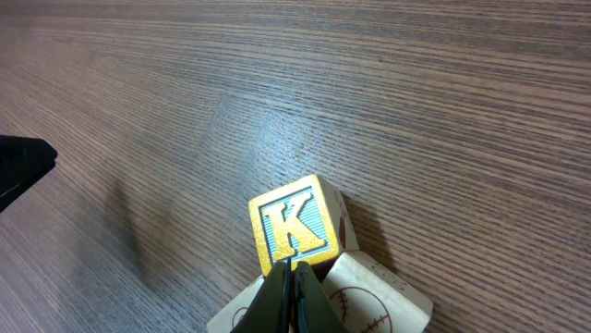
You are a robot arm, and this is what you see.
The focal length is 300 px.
Input: If you slide a card upward over the picture from the bottom, which of the pale baseball-marked cube seen at 379,304 or the yellow-faced cube seen at 302,228 disappears sooner?
Output: the pale baseball-marked cube
Input: If the baseball cube seen at 235,308 stays put and the pale baseball-marked cube seen at 379,304 is nudged sideways toward it, is the pale baseball-marked cube seen at 379,304 nudged left or right?
Output: left
Input: Along the image's horizontal, which way should someone push the pale baseball-marked cube seen at 379,304 to move it toward the baseball cube seen at 235,308, left or right?
Output: left
